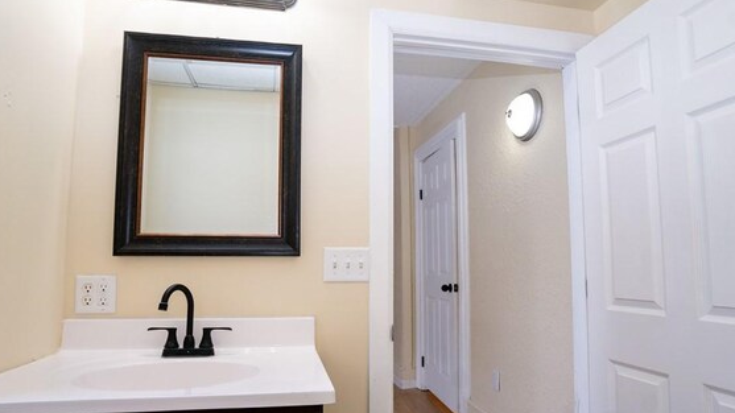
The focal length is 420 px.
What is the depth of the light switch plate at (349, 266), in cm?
143.7
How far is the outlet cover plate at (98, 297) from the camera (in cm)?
129.4
